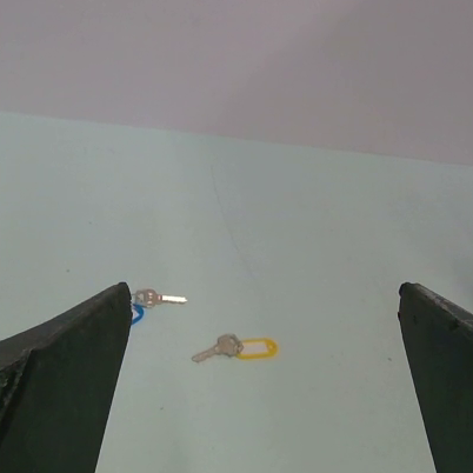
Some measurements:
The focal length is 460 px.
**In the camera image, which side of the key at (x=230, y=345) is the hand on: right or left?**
right

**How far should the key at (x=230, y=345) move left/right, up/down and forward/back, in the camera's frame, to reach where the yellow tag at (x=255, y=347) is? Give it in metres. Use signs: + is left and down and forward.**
-0.026, +0.004, +0.008

